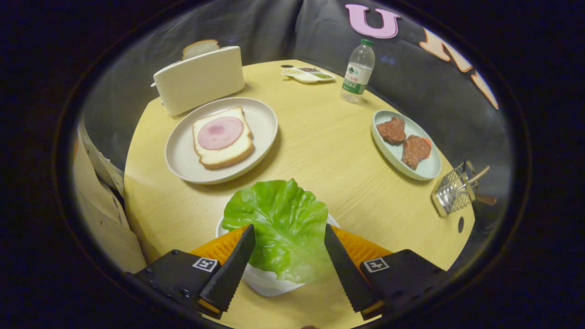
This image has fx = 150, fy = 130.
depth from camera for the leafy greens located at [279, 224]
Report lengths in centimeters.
14.6 cm

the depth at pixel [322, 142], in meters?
0.258 m

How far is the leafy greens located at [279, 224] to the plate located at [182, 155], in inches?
8.4 in

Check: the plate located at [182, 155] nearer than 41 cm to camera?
Yes

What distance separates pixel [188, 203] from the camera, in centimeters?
17.7 cm

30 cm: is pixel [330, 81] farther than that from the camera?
Yes

